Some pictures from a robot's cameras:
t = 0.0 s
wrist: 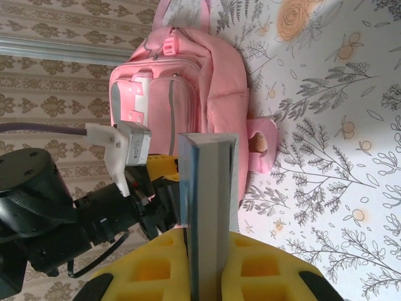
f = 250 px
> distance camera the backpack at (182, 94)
Maybe 34.9 cm.
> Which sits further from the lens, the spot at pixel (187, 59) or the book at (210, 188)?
I'd go with the spot at pixel (187, 59).
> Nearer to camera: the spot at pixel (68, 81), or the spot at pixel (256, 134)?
The spot at pixel (256, 134) is the nearer one.
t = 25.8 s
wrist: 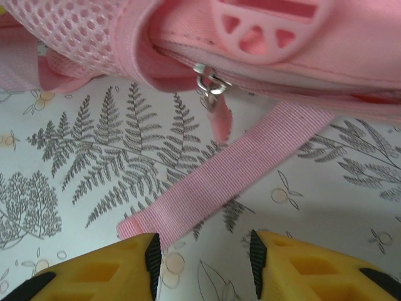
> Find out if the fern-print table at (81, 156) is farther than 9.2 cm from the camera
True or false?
True
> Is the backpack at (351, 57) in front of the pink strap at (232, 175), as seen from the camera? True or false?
True
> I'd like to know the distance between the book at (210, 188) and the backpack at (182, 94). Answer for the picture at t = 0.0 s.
Somewhere around 30.2 cm.
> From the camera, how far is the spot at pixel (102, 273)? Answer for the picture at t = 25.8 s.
7.1 cm.
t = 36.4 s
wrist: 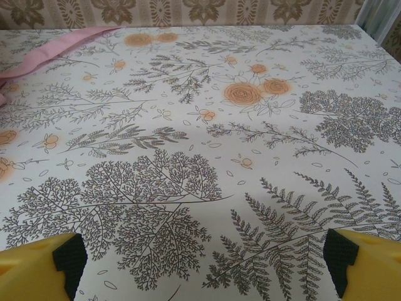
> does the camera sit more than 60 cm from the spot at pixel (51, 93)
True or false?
False
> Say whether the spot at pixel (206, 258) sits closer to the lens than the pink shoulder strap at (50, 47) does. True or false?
True
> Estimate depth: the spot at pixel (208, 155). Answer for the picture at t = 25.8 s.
14.6 cm from the camera.
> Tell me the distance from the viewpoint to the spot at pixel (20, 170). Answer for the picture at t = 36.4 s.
Approximately 19.8 cm.
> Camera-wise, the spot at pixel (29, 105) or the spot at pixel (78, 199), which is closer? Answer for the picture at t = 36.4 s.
It looks like the spot at pixel (78, 199) is nearer.
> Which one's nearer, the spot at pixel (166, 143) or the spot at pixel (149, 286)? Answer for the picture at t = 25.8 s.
The spot at pixel (149, 286) is nearer.
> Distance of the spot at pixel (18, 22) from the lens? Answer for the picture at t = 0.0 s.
Roughly 65.4 cm from the viewpoint.
